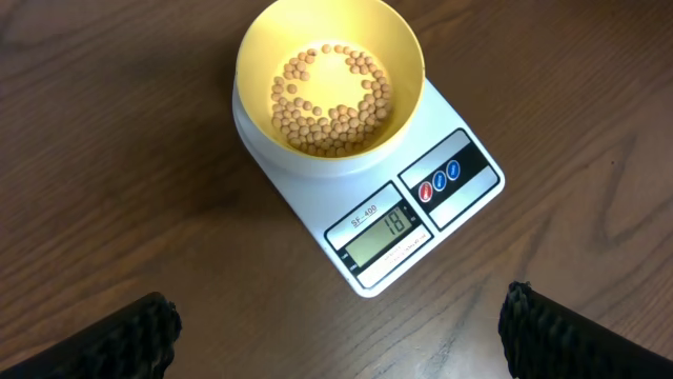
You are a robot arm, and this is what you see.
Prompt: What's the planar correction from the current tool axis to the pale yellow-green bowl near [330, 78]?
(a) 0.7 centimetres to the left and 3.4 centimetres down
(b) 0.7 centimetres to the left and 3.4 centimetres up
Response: b

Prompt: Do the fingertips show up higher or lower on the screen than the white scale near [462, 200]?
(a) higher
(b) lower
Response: b

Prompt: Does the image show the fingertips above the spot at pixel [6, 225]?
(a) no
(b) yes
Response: a

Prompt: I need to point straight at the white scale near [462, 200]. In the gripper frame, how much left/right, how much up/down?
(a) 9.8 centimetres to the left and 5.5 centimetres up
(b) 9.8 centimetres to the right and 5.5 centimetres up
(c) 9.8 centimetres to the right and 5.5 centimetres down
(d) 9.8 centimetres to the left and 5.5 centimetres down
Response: c

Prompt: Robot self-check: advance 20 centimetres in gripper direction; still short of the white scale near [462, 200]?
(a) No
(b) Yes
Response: a

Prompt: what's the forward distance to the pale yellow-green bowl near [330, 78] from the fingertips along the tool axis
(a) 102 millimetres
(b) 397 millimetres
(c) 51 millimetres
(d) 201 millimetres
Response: d

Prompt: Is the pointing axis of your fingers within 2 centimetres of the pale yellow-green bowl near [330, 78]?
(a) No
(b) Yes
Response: a

